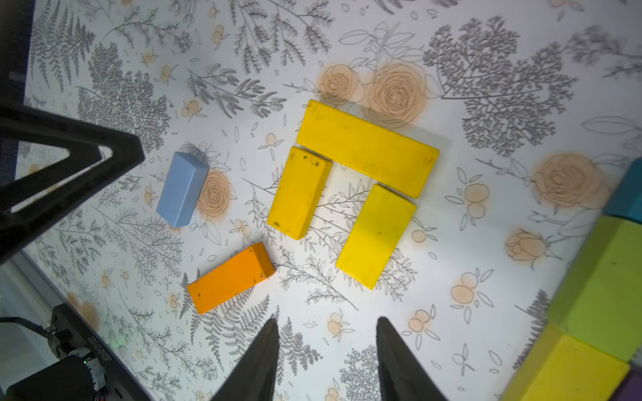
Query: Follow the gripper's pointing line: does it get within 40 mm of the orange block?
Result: no
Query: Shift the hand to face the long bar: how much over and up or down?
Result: right by 27 mm and up by 53 mm
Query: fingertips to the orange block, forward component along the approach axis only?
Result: ~80 mm
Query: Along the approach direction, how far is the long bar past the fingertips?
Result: ~80 mm
